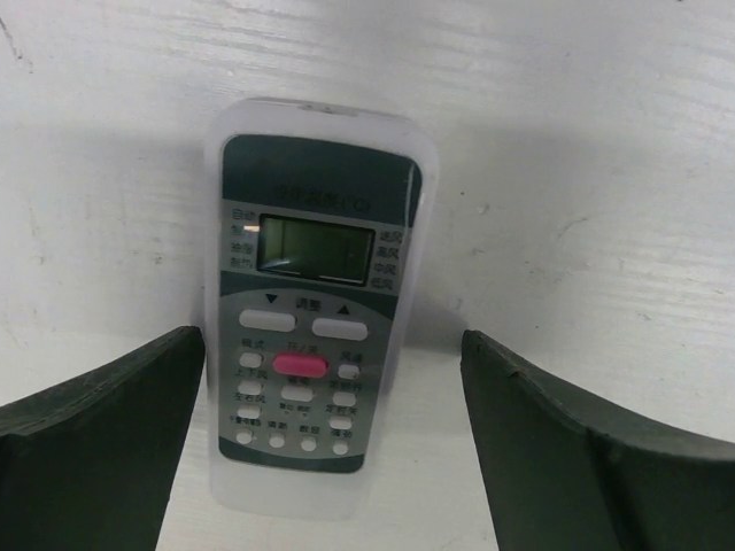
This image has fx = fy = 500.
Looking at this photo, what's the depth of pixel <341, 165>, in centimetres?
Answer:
approximately 11.1 cm
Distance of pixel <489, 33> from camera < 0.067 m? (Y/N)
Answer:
N
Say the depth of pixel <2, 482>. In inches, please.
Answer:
approximately 2.4 in
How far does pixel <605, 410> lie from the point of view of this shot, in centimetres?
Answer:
approximately 8.7 cm
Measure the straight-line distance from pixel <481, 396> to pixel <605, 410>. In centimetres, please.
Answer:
approximately 4.0 cm
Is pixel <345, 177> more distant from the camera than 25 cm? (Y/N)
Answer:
N
